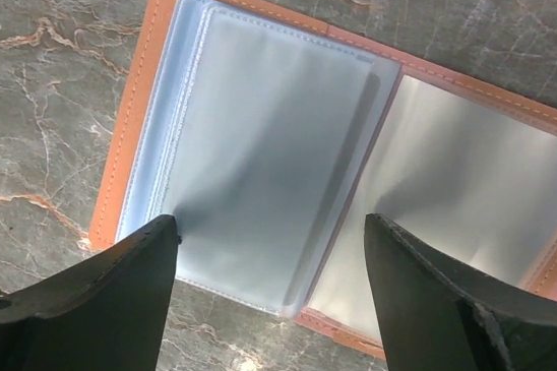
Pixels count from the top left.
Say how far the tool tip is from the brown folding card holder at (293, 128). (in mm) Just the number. 33
